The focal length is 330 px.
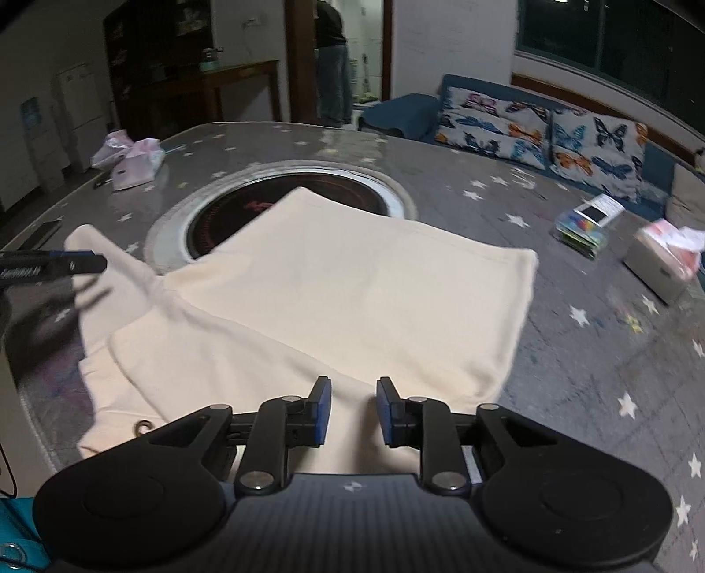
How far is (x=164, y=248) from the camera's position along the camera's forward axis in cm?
32.1

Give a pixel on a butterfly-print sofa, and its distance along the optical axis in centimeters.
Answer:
(542, 128), 138.6 centimeters

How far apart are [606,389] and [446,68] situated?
2120 millimetres

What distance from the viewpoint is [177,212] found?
38.0 cm

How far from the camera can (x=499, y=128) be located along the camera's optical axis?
1443mm

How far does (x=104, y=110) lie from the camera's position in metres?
2.705

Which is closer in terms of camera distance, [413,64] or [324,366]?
[324,366]

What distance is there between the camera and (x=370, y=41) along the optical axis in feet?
10.530

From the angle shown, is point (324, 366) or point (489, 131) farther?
point (489, 131)

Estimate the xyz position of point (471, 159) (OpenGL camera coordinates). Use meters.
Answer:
(0.205, 0.251, -0.498)

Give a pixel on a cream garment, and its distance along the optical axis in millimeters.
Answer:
[335,300], 251 millimeters

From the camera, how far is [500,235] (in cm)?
32.8

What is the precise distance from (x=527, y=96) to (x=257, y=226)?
1881 mm

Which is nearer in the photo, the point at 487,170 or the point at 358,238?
the point at 358,238

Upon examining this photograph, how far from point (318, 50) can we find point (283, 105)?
25.47 inches

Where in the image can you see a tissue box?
[662, 267]

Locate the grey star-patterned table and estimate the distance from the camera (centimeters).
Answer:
[551,362], 21.0 centimeters

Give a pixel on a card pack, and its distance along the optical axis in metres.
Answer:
[582,225], 0.325 metres

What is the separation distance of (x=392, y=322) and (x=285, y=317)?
78mm

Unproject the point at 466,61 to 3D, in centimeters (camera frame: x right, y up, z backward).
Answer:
(70.0, 148.8, -150.5)

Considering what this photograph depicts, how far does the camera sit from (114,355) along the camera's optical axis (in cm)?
20.4

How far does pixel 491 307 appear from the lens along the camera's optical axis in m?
0.241

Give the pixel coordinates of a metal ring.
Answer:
(282, 194)
